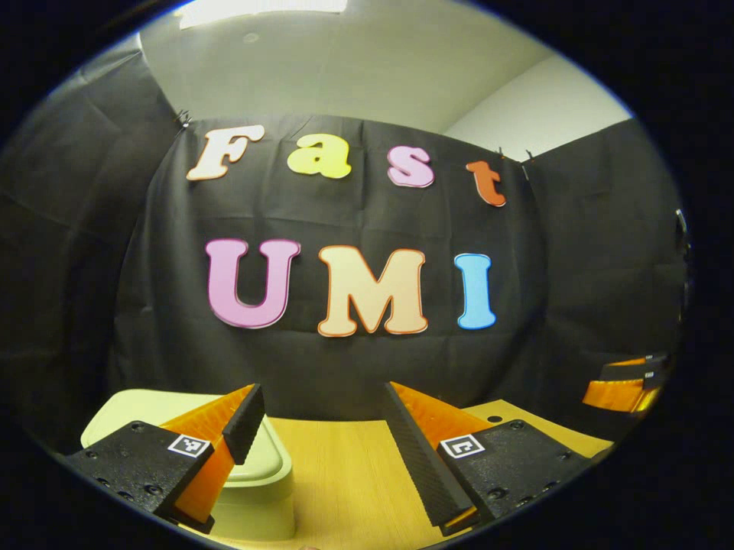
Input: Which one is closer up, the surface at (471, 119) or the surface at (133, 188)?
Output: the surface at (133, 188)
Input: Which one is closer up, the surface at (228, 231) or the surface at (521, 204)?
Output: the surface at (228, 231)
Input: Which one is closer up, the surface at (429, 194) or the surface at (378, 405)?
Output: the surface at (378, 405)
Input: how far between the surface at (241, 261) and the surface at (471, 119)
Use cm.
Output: 193.7 centimetres
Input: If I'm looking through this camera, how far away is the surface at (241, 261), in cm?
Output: 64.3 centimetres
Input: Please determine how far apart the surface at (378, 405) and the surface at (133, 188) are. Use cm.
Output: 118.0 centimetres
